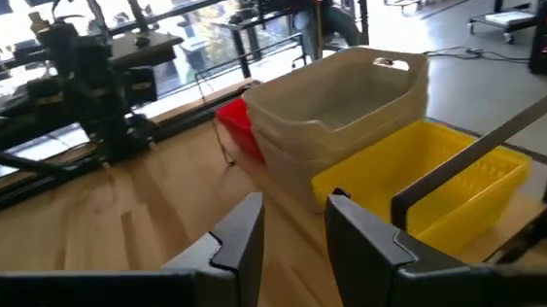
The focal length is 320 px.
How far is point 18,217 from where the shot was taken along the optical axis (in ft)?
1.941

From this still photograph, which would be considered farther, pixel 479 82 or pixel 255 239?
pixel 479 82

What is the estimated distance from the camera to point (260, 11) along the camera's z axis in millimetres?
2365

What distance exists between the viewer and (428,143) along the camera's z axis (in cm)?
35.2

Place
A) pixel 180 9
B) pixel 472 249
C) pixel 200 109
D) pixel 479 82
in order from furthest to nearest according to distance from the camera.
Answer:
pixel 180 9 → pixel 479 82 → pixel 200 109 → pixel 472 249

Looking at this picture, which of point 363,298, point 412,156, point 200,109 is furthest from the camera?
point 200,109

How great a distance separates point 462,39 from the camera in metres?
3.251

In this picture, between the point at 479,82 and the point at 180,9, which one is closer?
the point at 479,82

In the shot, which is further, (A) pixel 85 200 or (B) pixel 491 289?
(A) pixel 85 200

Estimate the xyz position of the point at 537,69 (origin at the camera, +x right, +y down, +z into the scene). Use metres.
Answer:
(1.974, -0.629, 2.391)

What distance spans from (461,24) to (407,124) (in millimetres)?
4066

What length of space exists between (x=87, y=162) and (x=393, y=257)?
0.762 metres

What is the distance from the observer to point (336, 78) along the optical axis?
0.459 meters

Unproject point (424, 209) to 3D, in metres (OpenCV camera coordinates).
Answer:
(0.175, 0.065, 0.372)

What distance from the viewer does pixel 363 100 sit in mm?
477

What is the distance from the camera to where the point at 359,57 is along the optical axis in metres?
0.448

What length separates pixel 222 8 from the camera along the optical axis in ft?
12.387

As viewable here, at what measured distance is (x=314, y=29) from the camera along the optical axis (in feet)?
10.108

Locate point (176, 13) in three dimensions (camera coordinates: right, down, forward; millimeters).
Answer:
(-1126, -1623, 3596)

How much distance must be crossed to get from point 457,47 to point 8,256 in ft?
11.979

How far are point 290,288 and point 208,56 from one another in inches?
155.40

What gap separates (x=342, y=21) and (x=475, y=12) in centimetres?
194.5

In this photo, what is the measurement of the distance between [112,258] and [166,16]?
145.89 inches
